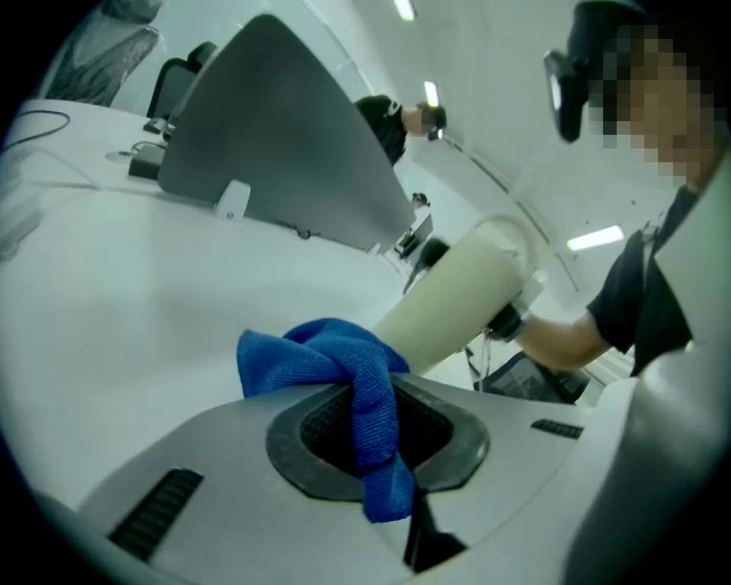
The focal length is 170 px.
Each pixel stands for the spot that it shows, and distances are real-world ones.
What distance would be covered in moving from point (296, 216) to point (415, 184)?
427.6 cm

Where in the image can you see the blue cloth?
(314,349)

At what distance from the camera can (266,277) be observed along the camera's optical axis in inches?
8.35

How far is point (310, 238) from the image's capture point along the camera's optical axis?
0.399m

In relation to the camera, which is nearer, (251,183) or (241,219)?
(251,183)

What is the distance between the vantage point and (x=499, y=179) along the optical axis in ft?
9.679

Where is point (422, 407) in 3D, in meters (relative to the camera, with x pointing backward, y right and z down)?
(-0.066, 0.024, 0.052)

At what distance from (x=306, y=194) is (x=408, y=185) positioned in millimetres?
4262

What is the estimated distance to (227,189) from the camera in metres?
0.186

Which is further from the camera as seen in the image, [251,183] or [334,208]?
[334,208]

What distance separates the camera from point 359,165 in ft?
1.043

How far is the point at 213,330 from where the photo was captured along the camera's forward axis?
118mm

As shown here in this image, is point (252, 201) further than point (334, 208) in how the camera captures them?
No

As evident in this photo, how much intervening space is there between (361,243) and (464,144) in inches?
175.39

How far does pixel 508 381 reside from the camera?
739 mm

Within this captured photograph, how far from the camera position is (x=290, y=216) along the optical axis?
1.049 ft

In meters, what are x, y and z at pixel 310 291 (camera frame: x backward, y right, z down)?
(-0.261, -0.091, 0.004)

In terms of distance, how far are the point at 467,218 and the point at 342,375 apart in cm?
428.4
